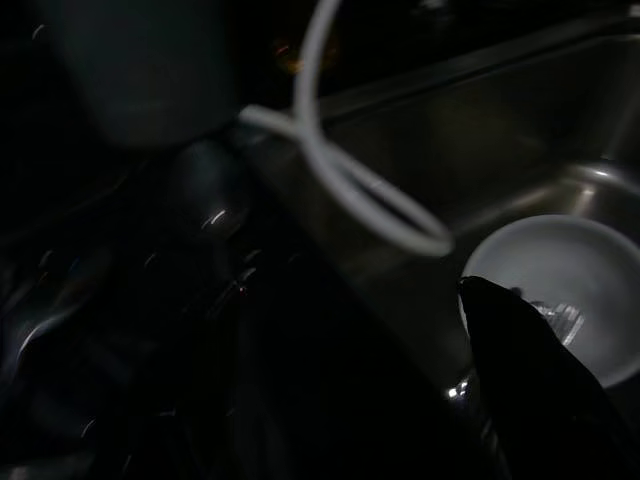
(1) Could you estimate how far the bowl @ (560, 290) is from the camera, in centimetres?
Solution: About 37.7cm.
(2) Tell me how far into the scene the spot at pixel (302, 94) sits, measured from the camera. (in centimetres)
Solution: About 24.7cm.
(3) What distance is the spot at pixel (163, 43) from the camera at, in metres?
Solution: About 0.230m.
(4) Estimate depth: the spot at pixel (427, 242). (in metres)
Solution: About 0.232m.
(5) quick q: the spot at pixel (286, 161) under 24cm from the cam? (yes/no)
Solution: No.
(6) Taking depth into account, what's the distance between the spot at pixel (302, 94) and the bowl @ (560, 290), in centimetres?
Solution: About 29.9cm.
